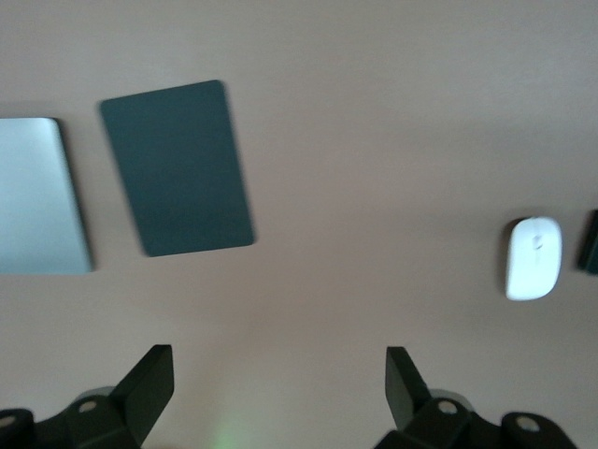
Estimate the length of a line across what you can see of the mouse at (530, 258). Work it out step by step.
True size ≈ 6.3 cm
Opposite edges: (507, 257), (560, 260)
Size in the image = √((560 - 507)² + (260 - 257)²) = 53 px
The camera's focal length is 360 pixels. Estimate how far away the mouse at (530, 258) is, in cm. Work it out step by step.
Depth = focal length · true size / size in the image = 360 · 6.3 / 53 = 42.8 cm
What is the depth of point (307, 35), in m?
0.400
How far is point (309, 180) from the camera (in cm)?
45.3
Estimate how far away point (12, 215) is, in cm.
48.0
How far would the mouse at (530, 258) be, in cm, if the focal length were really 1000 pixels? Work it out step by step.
Depth = focal length · true size / size in the image = 1000 · 6.3 / 53 = 118.9 cm
